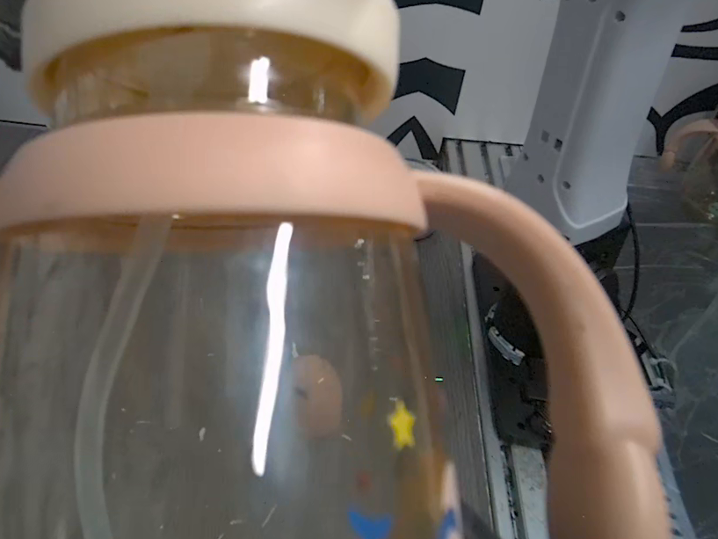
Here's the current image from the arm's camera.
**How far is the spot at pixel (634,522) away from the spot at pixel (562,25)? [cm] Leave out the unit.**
34.3

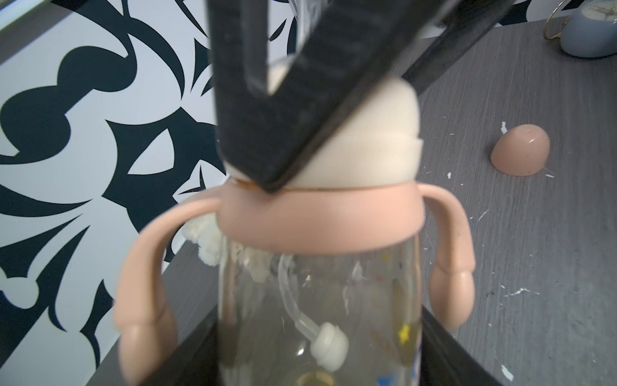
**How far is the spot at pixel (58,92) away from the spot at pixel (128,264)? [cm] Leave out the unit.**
49.5

